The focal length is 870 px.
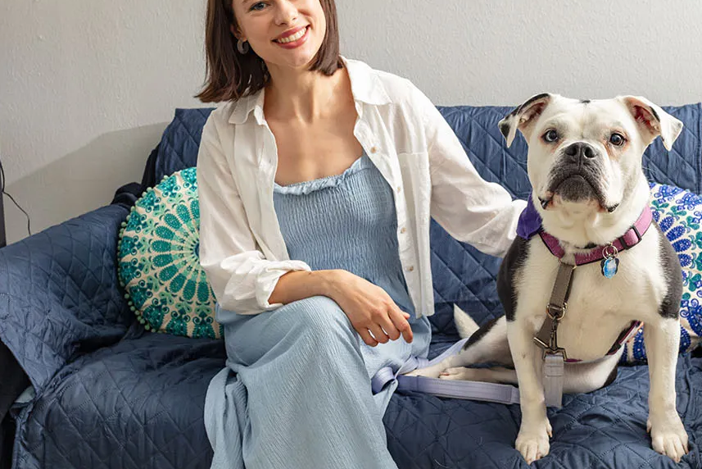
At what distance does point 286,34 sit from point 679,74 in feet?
3.69

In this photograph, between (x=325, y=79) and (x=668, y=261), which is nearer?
(x=668, y=261)

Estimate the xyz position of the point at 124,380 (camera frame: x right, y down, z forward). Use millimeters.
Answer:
(-436, 282, 1687)

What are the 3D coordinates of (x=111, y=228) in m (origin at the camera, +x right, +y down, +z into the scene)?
(-0.58, -0.02, 2.10)

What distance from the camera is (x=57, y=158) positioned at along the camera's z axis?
8.54 feet

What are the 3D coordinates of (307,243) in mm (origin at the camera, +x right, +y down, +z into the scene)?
(-85, 17, 1699)

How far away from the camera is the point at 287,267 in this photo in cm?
161

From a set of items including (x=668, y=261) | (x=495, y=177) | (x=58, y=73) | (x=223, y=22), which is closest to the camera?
(x=668, y=261)

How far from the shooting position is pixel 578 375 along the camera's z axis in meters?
1.59

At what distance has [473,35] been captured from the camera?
2286 millimetres

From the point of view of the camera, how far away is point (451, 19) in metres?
2.29

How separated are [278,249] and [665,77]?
116 cm

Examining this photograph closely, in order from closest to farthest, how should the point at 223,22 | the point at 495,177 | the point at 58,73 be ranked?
the point at 223,22 → the point at 495,177 → the point at 58,73

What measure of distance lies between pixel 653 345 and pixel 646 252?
153 mm

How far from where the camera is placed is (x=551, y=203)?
131 cm

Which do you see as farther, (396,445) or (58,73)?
(58,73)

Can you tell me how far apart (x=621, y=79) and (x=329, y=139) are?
3.00 feet

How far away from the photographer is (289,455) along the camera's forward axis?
1.42m

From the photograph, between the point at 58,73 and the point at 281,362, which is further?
the point at 58,73

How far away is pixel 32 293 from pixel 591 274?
1094mm

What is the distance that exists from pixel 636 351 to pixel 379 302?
62 centimetres

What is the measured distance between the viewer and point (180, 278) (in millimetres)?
2006

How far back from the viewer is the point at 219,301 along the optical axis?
165cm
